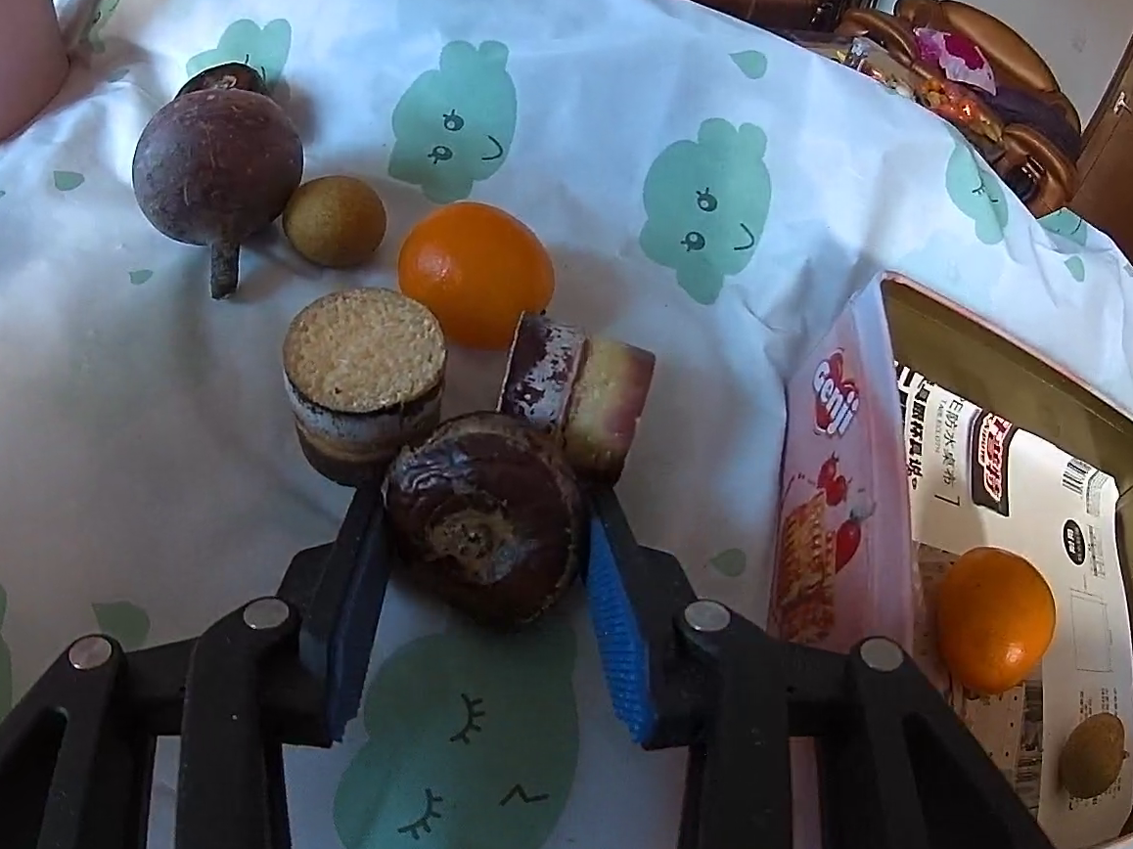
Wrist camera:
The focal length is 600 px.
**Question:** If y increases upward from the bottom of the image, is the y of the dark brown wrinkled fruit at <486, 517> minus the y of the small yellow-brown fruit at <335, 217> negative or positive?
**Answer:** Negative

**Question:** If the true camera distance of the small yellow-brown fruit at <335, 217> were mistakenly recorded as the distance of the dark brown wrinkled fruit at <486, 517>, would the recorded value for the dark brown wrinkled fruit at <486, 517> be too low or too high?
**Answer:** Too high

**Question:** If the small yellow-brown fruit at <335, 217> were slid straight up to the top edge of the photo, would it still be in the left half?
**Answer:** Yes

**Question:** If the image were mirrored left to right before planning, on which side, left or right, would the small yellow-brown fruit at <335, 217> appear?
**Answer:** Right

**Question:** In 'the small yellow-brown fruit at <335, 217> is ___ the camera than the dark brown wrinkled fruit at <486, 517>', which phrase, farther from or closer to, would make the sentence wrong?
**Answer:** Closer to

